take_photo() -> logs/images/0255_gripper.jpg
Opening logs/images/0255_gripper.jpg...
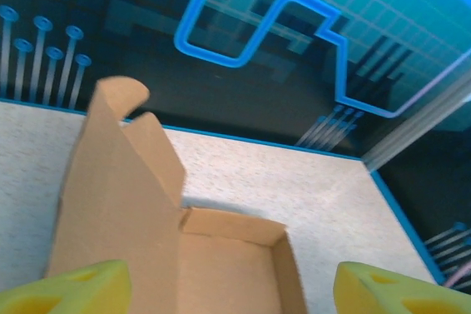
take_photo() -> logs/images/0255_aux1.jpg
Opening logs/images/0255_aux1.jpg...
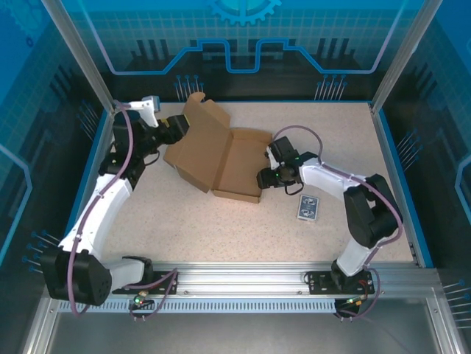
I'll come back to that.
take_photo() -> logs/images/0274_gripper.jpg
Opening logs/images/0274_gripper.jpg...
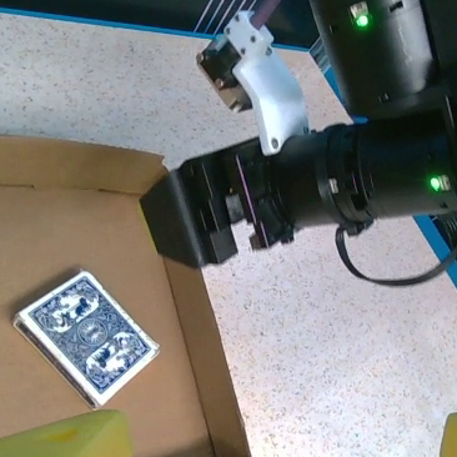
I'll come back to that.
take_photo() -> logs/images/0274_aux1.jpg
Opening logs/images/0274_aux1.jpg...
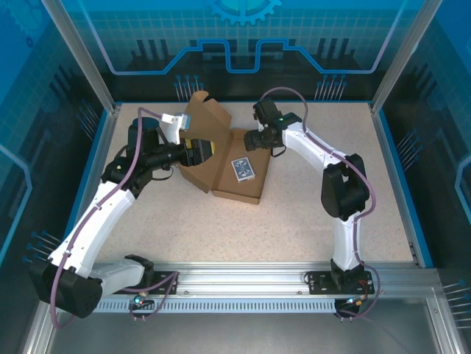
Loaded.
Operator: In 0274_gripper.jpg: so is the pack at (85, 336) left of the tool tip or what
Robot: yes
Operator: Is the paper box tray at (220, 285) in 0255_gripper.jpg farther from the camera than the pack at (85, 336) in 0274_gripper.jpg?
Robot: yes
